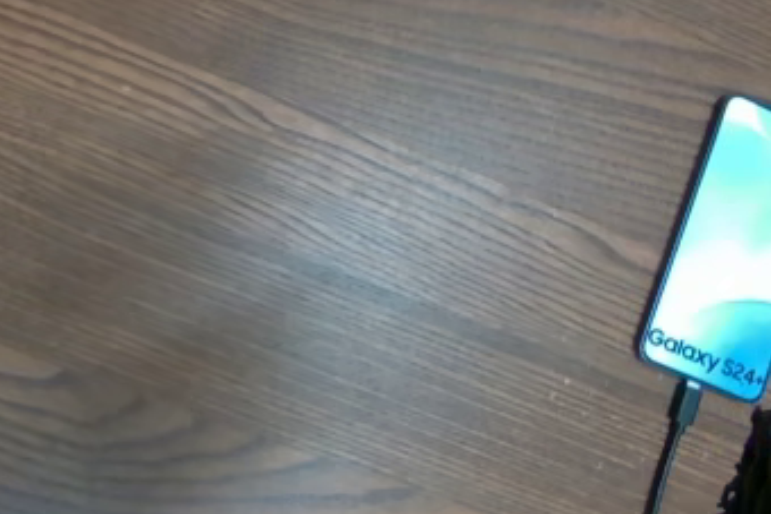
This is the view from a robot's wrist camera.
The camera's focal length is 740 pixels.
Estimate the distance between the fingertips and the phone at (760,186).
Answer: Distance is 38.9 centimeters.
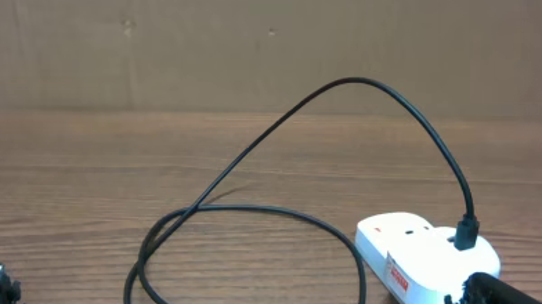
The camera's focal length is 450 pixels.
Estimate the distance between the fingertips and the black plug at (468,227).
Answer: Distance is 24.0 centimeters.
